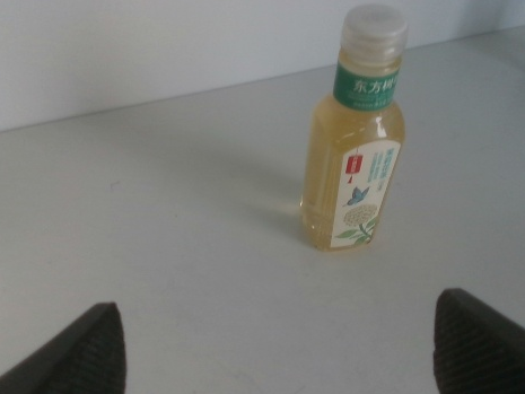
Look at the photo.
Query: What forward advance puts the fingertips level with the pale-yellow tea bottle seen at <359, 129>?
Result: around 23.0cm
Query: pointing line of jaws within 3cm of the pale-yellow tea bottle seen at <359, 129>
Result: no
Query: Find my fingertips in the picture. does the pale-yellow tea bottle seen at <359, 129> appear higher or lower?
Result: higher
